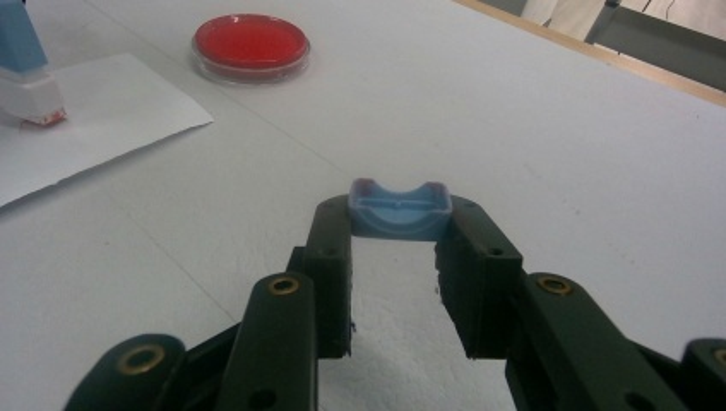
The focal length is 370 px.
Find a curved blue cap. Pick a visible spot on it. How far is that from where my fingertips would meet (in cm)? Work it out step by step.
Where the fingertips would meet: at (391, 226), depth ≈ 11.2 cm
Curved blue cap: at (398, 209), depth ≈ 8.1 cm
Ahead = object depth − fingertip depth = 8.1 − 11.2 = -3.1 cm
Right of the fingertips ≈ -0.1 cm
Down from the fingertips ≈ -0.6 cm
Total distance = √(ahead² + right² + down²) = √((-3.1)² + (-0.1)² + (-0.6)²) = 3.2 cm
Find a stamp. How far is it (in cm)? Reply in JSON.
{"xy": [21, 65], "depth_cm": 16.2}
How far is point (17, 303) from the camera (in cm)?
13.2
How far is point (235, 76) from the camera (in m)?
0.239
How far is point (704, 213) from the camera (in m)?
0.218
